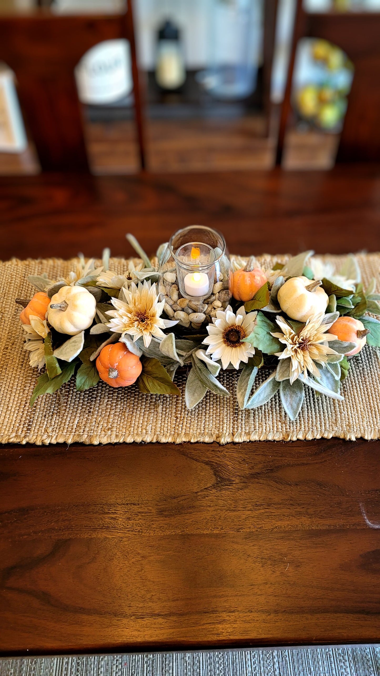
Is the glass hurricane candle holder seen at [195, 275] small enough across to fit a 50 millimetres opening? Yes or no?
no

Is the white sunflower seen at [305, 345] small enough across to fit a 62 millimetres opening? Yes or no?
no

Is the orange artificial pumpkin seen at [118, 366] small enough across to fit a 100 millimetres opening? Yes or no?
yes

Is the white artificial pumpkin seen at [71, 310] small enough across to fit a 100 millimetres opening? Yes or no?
yes

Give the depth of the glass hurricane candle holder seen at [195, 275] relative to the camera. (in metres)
The camera is 0.904 metres from the glass hurricane candle holder seen at [195, 275].

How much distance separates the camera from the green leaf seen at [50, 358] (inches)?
Maybe 35.7 inches.

